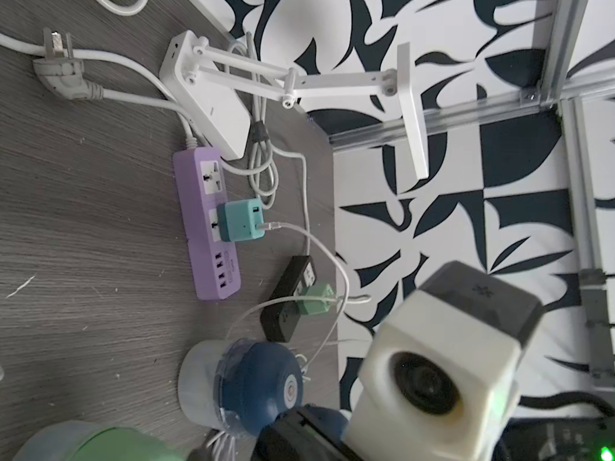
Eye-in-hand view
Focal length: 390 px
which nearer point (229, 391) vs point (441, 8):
Point (229, 391).
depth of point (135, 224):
355 mm.
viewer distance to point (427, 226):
890 mm.
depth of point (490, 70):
783 mm.
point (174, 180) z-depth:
412 mm.
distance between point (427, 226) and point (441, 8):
405 mm.
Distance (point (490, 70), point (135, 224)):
699 mm.
